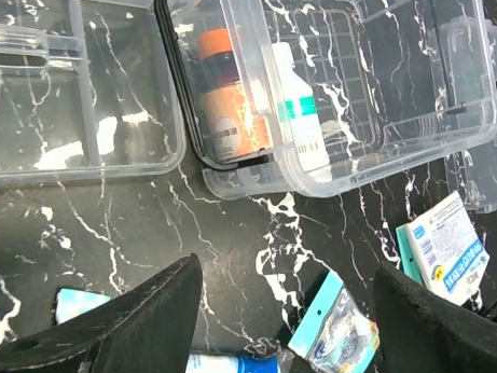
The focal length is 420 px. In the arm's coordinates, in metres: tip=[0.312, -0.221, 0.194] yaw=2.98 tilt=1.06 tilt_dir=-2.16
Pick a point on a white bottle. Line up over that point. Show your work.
White bottle: pixel (299, 108)
Spot straight below the gripper: (136, 252)
Gap right in the picture ≈ 0.104 m
Gap up in the picture ≈ 0.108 m
Picture right, in the arm's axes = (cos(yaw), sin(yaw)) = (cos(2.98), sin(2.98)) = (-0.987, 0.161)
Picture up, in the arm's axes = (-sin(yaw), cos(yaw)) = (-0.161, -0.987)
Move = gap right * picture right + gap up * picture up = 0.104 * (-0.987, 0.161) + 0.108 * (-0.161, -0.987) = (-0.120, -0.090) m
Goal = tip + move = (0.312, -0.221) + (-0.120, -0.090) = (0.192, -0.311) m
Length of the move = sqrt((-0.120)^2 + (-0.090)^2) = 0.150 m
Already lined up (within 0.02 m)? 0.150 >= 0.02, so no
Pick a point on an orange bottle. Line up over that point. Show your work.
Orange bottle: pixel (238, 135)
Spot straight below the gripper: (136, 252)
Gap right in the picture ≈ 0.056 m
Gap up in the picture ≈ 0.081 m
Picture right, in the arm's axes = (cos(yaw), sin(yaw)) = (cos(2.98), sin(2.98)) = (-0.987, 0.161)
Picture up, in the arm's axes = (-sin(yaw), cos(yaw)) = (-0.161, -0.987)
Move = gap right * picture right + gap up * picture up = 0.056 * (-0.987, 0.161) + 0.081 * (-0.161, -0.987) = (-0.068, -0.071) m
Goal = tip + move = (0.312, -0.221) + (-0.068, -0.071) = (0.244, -0.292) m
Length of the move = sqrt((-0.068)^2 + (-0.071)^2) = 0.098 m
Already lined up (within 0.02 m)? 0.098 >= 0.02, so no
